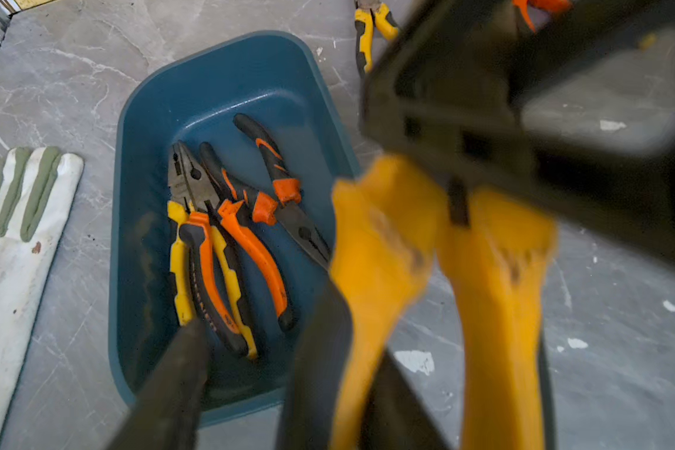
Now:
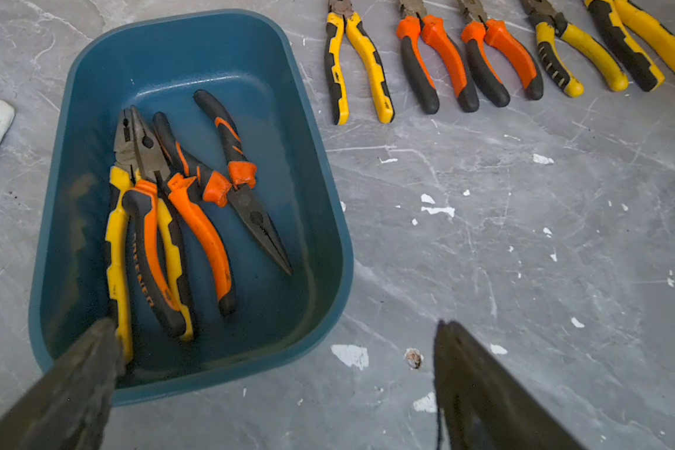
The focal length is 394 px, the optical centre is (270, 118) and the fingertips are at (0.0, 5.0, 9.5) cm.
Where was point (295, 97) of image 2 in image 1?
[324, 108]
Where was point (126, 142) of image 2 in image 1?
[178, 176]
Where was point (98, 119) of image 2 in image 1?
[152, 157]
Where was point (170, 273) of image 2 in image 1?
[230, 297]
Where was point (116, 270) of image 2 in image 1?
[183, 299]
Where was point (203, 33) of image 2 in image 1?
[232, 59]
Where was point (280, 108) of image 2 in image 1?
[316, 118]
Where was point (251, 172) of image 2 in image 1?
[295, 187]
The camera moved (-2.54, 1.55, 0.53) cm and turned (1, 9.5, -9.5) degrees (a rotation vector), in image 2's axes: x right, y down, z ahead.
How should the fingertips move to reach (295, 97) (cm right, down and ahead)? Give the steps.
Match in image 1: (324, 108)
Lens distortion: small
Without the rotation = (324, 108) rotated by (-1, -9.5, 9.5) degrees = (259, 119)
Parallax in x = 259 - 295 = -36 px
Pixels from centre = 259 - 270 = -11 px
Depth = (focal length × move right - pixels from centre × move ahead) / parallax = (394 × (-2.54) - (-11) × 0.53) / (-36) = (-1000.76 - (-5.83)) / (-36) = -994.93 / (-36) = 27.6 cm
Right of the camera = (x - centre x) × depth / focal length = (295 - 270) × 27.6 / 394 = 1.8 cm
Down from the camera = (y - centre y) × depth / focal length = (97 - 118) × 27.6 / 394 = -1.5 cm
From the fingertips = (right, down, depth) - fingertips = (1.8, -1.5, 27.6) - (0.0, 5.0, 9.5) = (1.8, -6.5, 18.1) cm
Between the fingers? no
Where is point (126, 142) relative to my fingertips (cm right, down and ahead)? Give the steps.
Match in image 1: (178, 176)
Lens distortion: small
Without the rotation = (178, 176) rotated by (-1, -9.5, 9.5) degrees = (96, 164)
Parallax in x = 96 - 126 = -30 px
Pixels from centre = 96 - 270 = -174 px
Depth = (focal length × move right - pixels from centre × move ahead) / parallax = (394 × (-2.54) - (-174) × 0.53) / (-30) = (-1000.76 - (-92.22)) / (-30) = -908.54 / (-30) = 30.3 cm
Right of the camera = (x - centre x) × depth / focal length = (126 - 270) × 30.3 / 394 = -11.1 cm
Down from the camera = (y - centre y) × depth / focal length = (142 - 118) × 30.3 / 394 = 1.8 cm
From the fingertips = (right, down, depth) - fingertips = (-11.1, 1.8, 30.3) - (0.0, 5.0, 9.5) = (-11.1, -3.2, 20.8) cm
Between the fingers? no
